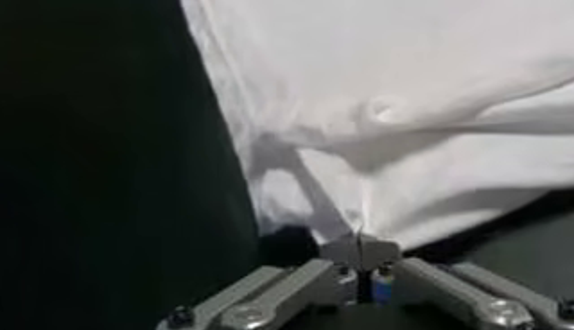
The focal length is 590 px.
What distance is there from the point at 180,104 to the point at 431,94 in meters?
0.151

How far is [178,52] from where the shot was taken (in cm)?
38.1

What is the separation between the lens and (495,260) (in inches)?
9.93

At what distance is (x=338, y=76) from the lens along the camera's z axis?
296mm

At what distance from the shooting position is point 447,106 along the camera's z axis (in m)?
0.267

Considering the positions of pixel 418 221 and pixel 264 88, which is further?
pixel 264 88

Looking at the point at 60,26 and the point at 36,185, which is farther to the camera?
the point at 60,26

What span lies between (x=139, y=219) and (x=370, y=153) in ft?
0.399

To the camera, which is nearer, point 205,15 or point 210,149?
point 210,149

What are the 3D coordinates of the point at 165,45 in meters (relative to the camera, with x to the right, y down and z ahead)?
(-0.079, -0.079, 0.388)

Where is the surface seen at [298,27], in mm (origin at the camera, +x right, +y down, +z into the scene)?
(7, -78, 332)

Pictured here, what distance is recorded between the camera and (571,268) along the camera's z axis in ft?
0.745

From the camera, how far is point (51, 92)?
1.278 feet

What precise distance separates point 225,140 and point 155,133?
4.5 cm

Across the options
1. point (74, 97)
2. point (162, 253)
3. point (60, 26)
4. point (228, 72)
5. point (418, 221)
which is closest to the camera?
point (418, 221)

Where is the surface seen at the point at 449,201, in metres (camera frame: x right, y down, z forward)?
(0.071, 0.016, 0.255)

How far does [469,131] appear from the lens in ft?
0.871

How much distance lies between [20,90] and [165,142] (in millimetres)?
131

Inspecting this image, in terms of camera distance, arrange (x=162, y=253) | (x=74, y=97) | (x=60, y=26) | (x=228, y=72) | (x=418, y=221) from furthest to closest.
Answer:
1. (x=60, y=26)
2. (x=74, y=97)
3. (x=228, y=72)
4. (x=162, y=253)
5. (x=418, y=221)

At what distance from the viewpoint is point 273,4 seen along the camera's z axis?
352 mm

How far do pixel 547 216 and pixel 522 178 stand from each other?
0.065 feet

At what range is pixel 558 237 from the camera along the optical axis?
0.772 feet

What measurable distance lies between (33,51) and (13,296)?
0.199m
